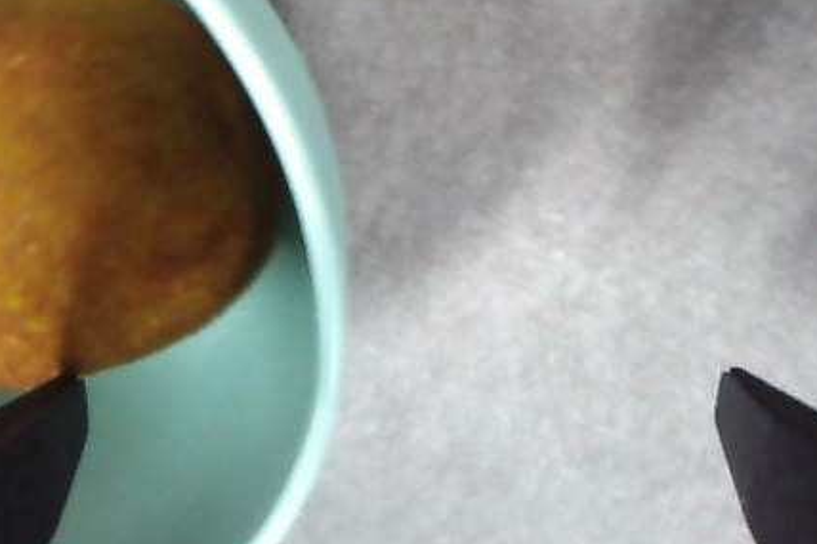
**Question:** Calculate the end-effector-frame translation, excluding approach, that aligns the gripper with the dull-orange fruit at (x=14, y=176). (in centimeters)
**Answer:** left by 4.7 centimeters, up by 3.7 centimeters

**Question:** Which side of the fingers is the teal-green bowl at (x=314, y=197) on, and how far over, in centimeters?
**Answer:** left by 1.0 centimeters

**Question:** In the picture from the camera on the wrist, what's the up/down difference between the teal-green bowl at (x=314, y=197) and the gripper's direction line, in centimeters?
**Answer:** up by 4.1 centimeters

